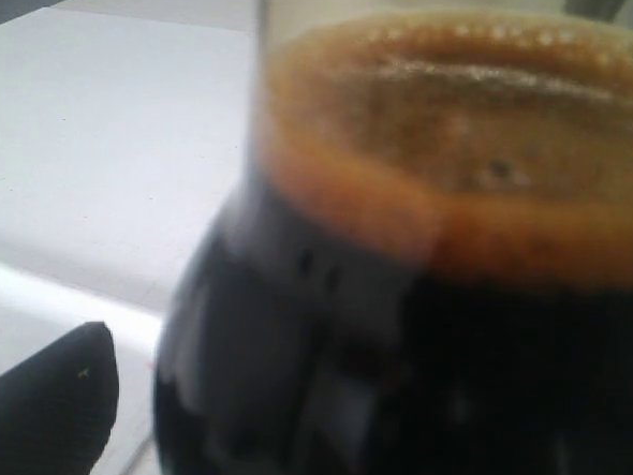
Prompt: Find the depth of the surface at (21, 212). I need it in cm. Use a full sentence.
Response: The z-distance from the camera to the surface at (21, 212) is 34.0 cm.

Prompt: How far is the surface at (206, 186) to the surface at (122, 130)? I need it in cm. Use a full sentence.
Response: A straight line from the surface at (206, 186) to the surface at (122, 130) would be 11.6 cm long.

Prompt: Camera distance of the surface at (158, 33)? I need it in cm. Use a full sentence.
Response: The camera sees the surface at (158, 33) at a depth of 61.4 cm.

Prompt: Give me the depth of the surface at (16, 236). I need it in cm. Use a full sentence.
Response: Relative to the camera, the surface at (16, 236) sits at a depth of 32.2 cm.

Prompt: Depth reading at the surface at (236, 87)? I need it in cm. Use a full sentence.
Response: From the viewpoint of this photo, the surface at (236, 87) is 49.8 cm away.

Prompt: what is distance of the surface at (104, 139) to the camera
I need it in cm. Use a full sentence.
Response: In this image, the depth of the surface at (104, 139) is roughly 41.6 cm.

